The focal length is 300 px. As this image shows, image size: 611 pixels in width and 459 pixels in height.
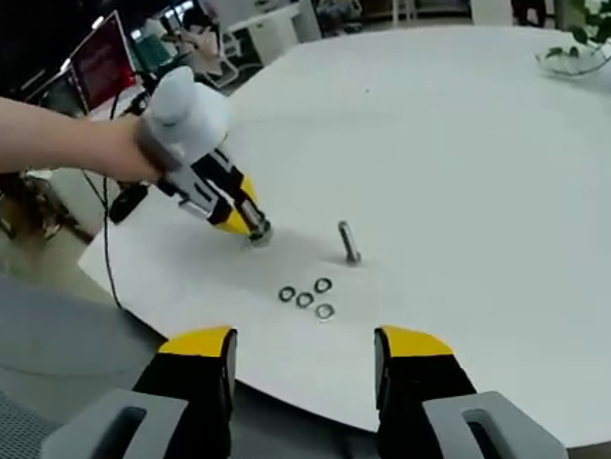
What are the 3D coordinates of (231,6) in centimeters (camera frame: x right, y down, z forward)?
(-144.5, -438.5, 449.9)

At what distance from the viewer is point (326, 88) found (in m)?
0.667

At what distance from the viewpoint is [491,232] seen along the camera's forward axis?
0.277 metres

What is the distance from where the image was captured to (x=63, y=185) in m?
1.531

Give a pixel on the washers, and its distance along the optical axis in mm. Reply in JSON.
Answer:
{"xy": [305, 295], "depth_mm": 307}

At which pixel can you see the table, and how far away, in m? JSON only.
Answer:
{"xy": [494, 172], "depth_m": 0.327}

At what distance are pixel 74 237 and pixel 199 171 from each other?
3012mm

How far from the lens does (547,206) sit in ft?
0.868

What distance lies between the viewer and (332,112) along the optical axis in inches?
22.37

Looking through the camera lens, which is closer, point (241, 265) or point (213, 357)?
point (213, 357)

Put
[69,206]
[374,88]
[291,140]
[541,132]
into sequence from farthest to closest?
[69,206] → [374,88] → [291,140] → [541,132]

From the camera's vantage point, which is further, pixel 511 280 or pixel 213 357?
pixel 511 280

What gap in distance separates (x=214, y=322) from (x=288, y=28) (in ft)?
13.141

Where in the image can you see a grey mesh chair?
(32, 424)

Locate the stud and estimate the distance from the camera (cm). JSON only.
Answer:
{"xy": [348, 244], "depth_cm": 29.5}

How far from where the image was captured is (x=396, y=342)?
95 mm

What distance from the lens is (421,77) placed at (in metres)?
0.566

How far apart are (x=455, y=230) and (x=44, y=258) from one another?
3746 mm

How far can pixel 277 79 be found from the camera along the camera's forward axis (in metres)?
0.854

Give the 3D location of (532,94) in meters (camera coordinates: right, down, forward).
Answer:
(0.449, -0.246, 0.406)

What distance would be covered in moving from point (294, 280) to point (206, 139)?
0.585 ft
